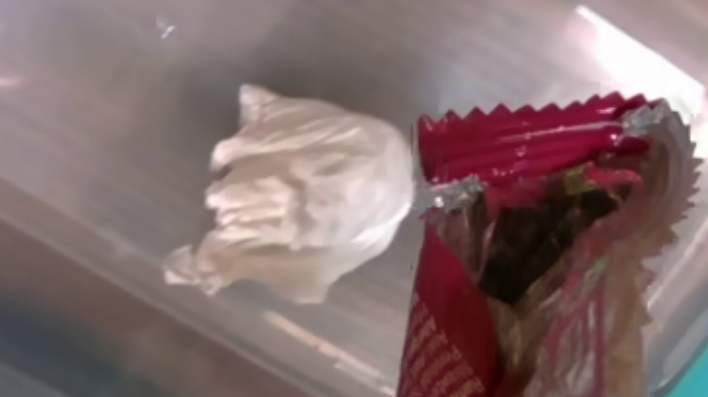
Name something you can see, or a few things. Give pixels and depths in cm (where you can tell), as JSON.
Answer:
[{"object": "tissue", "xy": [300, 190], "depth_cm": 21.1}, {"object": "red-and-white wrapper", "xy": [540, 325]}]

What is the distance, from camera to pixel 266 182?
0.212 metres

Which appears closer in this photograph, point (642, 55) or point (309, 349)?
point (642, 55)

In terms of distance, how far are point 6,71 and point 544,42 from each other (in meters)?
0.197

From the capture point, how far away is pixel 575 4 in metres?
0.218

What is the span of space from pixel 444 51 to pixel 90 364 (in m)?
0.191

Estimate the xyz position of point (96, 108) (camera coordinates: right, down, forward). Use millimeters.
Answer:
(-95, -33, 249)

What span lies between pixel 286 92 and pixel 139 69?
2.15 inches

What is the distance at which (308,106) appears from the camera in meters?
0.222

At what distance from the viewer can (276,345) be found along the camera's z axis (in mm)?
257

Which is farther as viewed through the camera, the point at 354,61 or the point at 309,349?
the point at 309,349

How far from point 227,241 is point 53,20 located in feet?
0.352

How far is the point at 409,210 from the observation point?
0.239 metres

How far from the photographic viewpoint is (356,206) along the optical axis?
21.1 centimetres

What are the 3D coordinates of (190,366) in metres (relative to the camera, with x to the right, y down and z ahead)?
(-0.067, 0.069, 0.264)

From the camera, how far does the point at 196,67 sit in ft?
0.792

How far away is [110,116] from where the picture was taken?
9.81 inches
